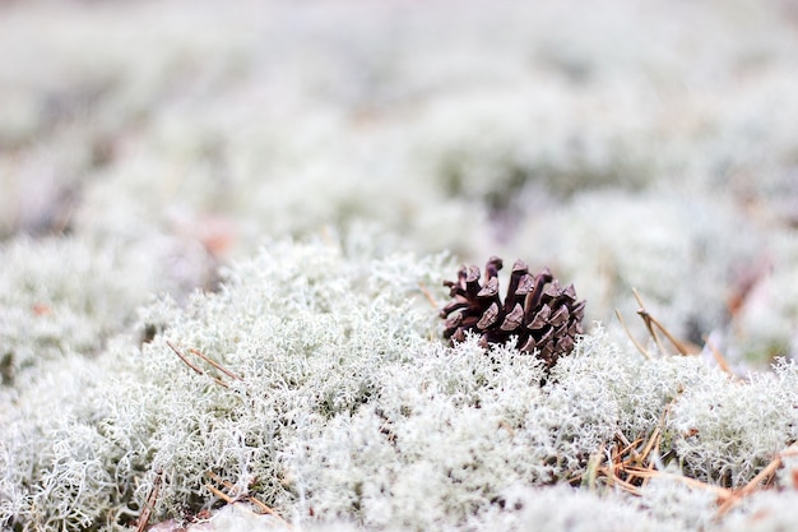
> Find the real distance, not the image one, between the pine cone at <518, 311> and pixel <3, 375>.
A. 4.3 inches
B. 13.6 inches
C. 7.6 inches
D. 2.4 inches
C
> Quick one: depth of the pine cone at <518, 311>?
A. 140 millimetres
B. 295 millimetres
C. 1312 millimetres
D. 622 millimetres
B
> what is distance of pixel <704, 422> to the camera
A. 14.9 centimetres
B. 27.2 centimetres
B
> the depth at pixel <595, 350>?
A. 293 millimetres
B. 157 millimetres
A
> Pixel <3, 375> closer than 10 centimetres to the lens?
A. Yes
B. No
B
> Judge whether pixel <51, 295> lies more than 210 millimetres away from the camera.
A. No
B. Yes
B
